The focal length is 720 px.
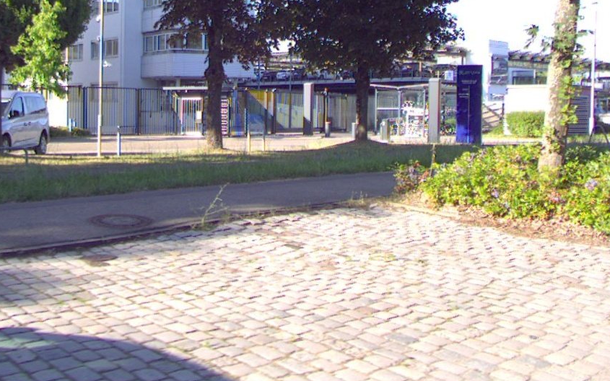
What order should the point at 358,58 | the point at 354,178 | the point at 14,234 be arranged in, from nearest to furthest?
the point at 14,234 < the point at 354,178 < the point at 358,58

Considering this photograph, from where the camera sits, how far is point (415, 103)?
46820mm

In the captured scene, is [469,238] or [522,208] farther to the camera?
[522,208]

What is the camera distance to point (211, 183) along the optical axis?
12135mm

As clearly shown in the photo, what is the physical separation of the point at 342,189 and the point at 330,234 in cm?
347

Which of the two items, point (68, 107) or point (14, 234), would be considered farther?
point (68, 107)

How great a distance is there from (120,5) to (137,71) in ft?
17.8

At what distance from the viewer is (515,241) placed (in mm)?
8567

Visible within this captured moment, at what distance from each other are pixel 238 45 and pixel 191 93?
18.9 m

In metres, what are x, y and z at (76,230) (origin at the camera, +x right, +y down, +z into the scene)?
(-2.48, 0.43, 7.58)

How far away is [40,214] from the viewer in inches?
324

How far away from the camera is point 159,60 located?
183 ft

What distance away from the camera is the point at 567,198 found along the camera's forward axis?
9.74 metres

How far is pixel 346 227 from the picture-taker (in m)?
9.02

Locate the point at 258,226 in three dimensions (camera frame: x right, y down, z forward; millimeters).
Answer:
(-575, 409, 8657)

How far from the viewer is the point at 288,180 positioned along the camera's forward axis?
12751mm

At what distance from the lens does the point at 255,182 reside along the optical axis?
1241cm

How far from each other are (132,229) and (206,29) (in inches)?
524

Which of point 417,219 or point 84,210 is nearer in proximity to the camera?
point 84,210

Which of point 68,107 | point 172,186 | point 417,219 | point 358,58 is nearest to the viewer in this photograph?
point 417,219

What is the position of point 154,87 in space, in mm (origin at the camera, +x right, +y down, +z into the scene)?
(-12682, -8257, 58907)

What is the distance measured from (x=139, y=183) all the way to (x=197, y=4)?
28.6 feet

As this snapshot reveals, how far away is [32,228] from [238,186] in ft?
14.8
